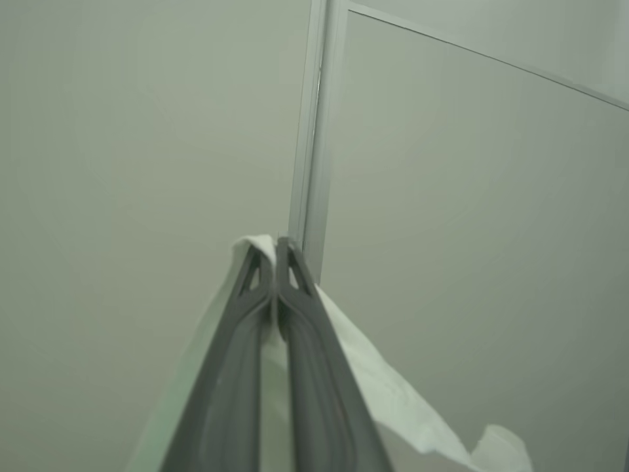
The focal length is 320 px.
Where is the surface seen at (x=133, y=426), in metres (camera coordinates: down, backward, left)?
(0.283, -0.445, 0.266)

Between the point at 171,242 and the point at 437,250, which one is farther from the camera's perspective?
the point at 437,250

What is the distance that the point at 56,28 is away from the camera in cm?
40.3

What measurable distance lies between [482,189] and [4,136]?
32.13 inches

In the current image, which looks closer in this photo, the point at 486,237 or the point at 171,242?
the point at 171,242

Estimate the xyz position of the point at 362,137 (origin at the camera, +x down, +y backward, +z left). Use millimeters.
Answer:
(-174, -571, -84)

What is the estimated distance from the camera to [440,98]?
60.4cm

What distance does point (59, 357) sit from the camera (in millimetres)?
410

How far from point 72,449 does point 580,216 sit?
3.467 ft

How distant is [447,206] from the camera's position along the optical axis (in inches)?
25.56

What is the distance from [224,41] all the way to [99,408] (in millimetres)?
597

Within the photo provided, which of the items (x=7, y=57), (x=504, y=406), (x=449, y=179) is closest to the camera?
(x=7, y=57)

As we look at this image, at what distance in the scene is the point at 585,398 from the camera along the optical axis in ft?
2.643

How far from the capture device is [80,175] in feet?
1.384

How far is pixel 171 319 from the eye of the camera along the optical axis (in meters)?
0.470

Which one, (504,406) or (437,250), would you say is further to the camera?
(504,406)

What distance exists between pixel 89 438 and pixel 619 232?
3.784ft

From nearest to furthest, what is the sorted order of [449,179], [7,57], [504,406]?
1. [7,57]
2. [449,179]
3. [504,406]

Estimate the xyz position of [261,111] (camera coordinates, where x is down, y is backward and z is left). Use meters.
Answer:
(-0.209, -0.523, 0.088)

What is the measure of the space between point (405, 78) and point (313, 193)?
10.34 inches

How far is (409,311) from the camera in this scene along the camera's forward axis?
0.633m

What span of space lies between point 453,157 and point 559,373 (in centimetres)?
56.6

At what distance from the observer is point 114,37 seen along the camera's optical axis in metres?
0.435
